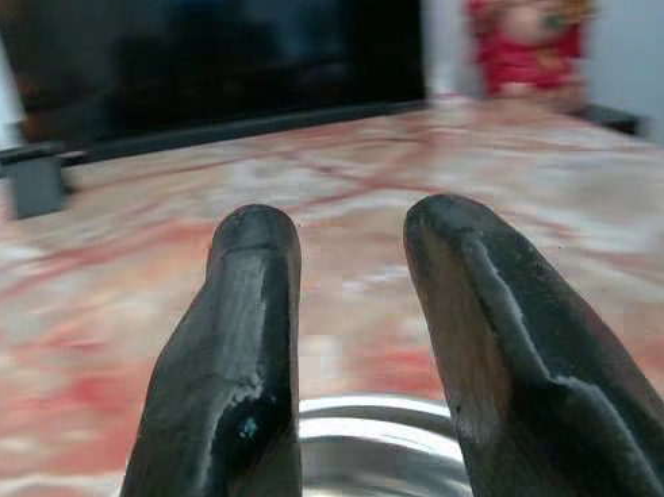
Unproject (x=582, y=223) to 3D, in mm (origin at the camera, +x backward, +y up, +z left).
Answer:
(-456, 20, -203)

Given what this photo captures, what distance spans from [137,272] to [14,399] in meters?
0.165

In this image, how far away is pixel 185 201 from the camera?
0.619 metres

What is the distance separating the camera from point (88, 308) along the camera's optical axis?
1.300 feet

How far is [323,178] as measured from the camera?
0.644m

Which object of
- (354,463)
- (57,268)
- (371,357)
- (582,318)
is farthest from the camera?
(57,268)

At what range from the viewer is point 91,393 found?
0.301 meters

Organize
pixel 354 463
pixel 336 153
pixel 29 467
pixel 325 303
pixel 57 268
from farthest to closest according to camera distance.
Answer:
pixel 336 153 → pixel 57 268 → pixel 325 303 → pixel 29 467 → pixel 354 463

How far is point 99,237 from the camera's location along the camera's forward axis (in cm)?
53.5

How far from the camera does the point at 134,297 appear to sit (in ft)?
1.333

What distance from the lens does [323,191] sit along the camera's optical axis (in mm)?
598

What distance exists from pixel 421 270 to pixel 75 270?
0.438m

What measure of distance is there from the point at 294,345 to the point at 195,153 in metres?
0.836

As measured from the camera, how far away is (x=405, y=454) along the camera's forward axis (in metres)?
0.203

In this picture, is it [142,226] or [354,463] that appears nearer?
[354,463]

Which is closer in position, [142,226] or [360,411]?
[360,411]

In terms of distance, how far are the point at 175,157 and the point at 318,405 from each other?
70.5cm

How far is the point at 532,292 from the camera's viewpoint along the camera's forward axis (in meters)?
0.068

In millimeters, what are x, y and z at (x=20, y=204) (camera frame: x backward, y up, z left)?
(-626, 52, 373)

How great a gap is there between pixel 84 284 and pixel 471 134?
595 mm

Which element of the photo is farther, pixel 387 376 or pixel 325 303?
pixel 325 303

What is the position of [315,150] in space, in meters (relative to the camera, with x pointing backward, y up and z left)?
(-0.801, 0.144, 0.026)

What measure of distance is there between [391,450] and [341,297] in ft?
0.582
